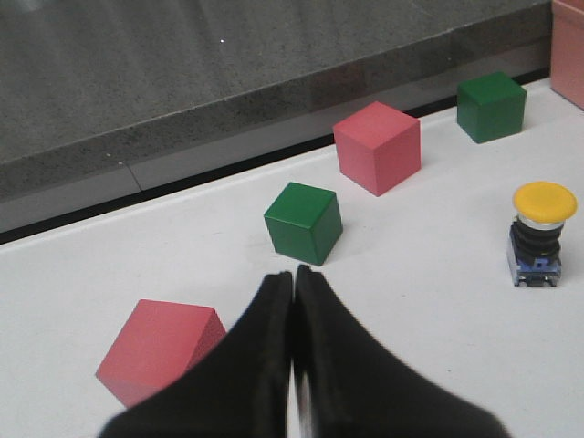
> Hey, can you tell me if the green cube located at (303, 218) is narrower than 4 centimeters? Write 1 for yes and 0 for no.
0
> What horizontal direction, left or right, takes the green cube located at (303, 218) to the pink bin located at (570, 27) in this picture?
right
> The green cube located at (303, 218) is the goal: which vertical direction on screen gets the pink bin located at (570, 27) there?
down
